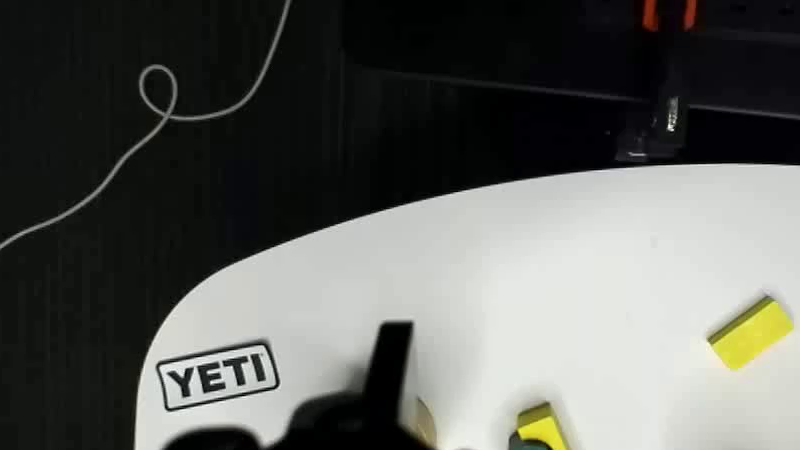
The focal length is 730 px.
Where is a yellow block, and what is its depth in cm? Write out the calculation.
Location: (751, 333)
Edge pixels: (718, 356), (784, 309)
Size in the image = √((784 − 718)² + (356 − 309)²) = 81 px
Actual size ≈ 6.3 cm
Depth = focal length × actual size / size in the image = 730 × 6.3 / 81 = 56.8 cm
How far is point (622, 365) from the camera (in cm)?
60.0
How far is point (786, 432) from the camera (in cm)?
59.5
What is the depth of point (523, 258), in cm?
59.6
